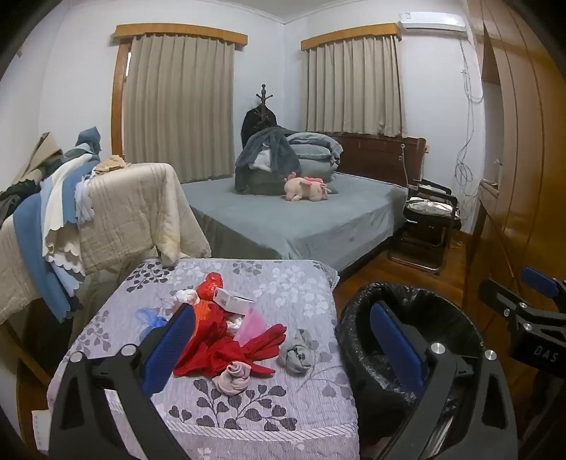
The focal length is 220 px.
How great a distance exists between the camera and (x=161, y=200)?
588 mm

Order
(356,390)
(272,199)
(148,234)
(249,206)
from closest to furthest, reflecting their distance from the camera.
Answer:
(356,390) → (148,234) → (249,206) → (272,199)

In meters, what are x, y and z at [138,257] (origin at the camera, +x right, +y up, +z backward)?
(-0.486, -0.053, -0.611)

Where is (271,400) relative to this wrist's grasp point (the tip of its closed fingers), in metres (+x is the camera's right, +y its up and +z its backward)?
(-0.017, -0.202, -0.128)

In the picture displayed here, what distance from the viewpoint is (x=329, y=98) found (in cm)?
241.5

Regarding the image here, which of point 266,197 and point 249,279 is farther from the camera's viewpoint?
point 266,197

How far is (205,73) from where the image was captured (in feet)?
6.569

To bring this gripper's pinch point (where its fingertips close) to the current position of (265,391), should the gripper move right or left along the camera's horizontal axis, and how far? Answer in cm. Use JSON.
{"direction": "left", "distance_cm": 2.6}

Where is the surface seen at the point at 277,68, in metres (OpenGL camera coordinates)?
(-0.093, 2.787, -2.691)

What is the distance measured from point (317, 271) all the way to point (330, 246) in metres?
0.537

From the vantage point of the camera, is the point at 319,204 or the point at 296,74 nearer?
the point at 319,204

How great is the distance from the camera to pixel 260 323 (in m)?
0.364

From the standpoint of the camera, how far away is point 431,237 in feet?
5.844

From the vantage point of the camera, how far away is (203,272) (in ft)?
1.876

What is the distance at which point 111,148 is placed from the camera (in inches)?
65.74

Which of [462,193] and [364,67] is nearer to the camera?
[462,193]

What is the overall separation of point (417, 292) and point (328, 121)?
2.755 m

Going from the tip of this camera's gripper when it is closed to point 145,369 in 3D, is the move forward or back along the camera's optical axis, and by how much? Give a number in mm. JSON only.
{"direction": "back", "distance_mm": 68}

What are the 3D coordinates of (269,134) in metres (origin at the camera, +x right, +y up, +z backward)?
(-0.108, 0.828, -1.542)

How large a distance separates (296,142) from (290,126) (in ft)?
6.103

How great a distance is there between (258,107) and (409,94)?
204.5 cm

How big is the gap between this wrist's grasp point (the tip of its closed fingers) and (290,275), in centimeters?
44.0

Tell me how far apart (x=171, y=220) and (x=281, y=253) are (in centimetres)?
42.0

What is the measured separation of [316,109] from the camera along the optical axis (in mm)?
2624

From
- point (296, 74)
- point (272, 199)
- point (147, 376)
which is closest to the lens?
point (147, 376)

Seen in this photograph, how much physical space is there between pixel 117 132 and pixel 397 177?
321.3 cm

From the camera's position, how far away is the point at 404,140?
6.473ft
